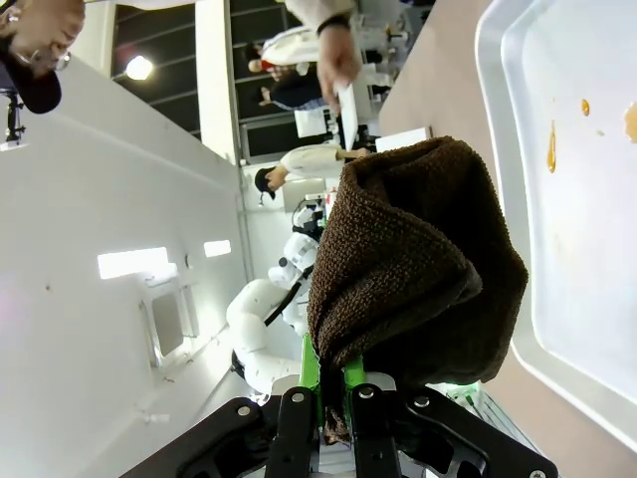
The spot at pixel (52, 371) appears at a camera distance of 152 cm.
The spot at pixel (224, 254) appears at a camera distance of 484 cm.
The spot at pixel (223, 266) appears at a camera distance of 472 cm.
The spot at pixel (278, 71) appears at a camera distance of 383 cm.
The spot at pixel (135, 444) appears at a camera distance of 206 cm.
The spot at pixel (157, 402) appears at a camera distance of 252 cm.
